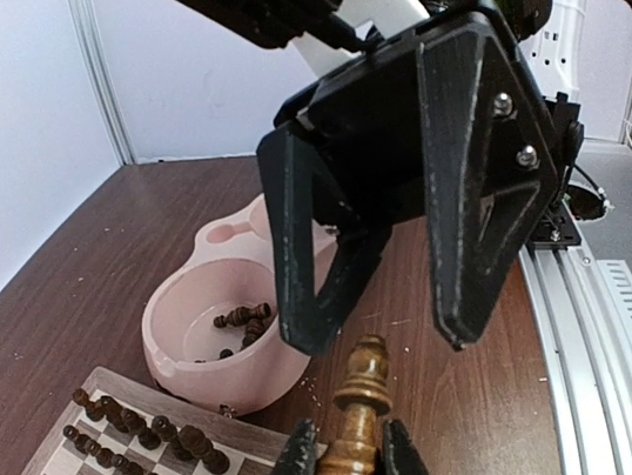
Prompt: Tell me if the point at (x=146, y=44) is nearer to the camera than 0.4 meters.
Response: no

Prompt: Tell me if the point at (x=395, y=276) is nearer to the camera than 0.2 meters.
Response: no

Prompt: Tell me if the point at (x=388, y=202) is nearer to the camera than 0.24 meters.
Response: yes

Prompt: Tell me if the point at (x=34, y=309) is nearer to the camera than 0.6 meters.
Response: yes

